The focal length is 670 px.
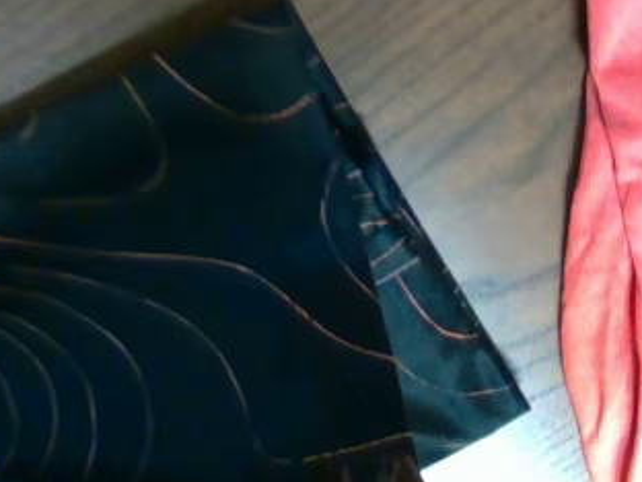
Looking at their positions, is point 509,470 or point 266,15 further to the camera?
point 509,470

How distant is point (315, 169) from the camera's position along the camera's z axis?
0.19 m

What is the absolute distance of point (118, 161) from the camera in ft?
0.61

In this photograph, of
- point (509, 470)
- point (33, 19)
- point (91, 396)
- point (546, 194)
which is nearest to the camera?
point (33, 19)

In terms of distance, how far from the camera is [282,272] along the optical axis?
0.19 metres

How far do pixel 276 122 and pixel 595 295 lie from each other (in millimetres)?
124

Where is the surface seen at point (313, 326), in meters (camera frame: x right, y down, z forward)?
(-0.002, 0.026, 0.200)

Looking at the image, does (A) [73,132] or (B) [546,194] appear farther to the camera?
(B) [546,194]

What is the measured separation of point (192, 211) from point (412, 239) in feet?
0.22

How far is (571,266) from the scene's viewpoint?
221 millimetres

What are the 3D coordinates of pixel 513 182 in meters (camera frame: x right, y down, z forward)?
(0.061, -0.019, 0.210)

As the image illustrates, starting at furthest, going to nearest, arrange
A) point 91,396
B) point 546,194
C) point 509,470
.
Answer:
point 509,470 → point 546,194 → point 91,396

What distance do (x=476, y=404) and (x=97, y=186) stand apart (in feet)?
0.48

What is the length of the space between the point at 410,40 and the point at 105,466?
0.15m

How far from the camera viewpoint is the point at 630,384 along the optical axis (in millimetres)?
238

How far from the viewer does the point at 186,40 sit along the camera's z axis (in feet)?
0.58

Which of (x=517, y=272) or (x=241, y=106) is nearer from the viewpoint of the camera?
(x=241, y=106)

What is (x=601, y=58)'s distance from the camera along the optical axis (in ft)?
0.61

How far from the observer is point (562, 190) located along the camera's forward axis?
0.21m

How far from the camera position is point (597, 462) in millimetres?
260

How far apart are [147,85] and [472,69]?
9.1cm

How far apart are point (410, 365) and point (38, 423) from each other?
116 mm

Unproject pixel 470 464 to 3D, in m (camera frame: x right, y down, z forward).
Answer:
(0.059, 0.088, 0.257)
